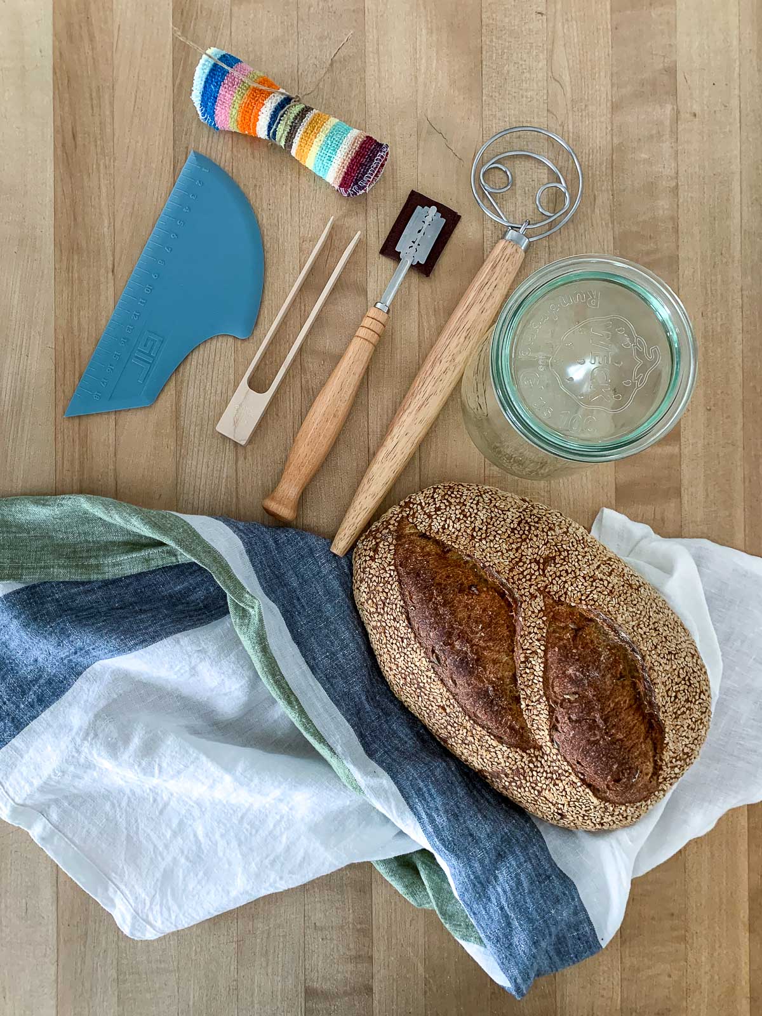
The glass weck jar near x=579, y=368 and the blue plastic dough scraper near x=179, y=292: distance in inches? ~10.6 inches
Camera distance of the colorful striped knit cloth in inches? ~23.8 inches
Which is at a greater distance from the camera, the point at x=754, y=535 or the glass weck jar? the point at x=754, y=535
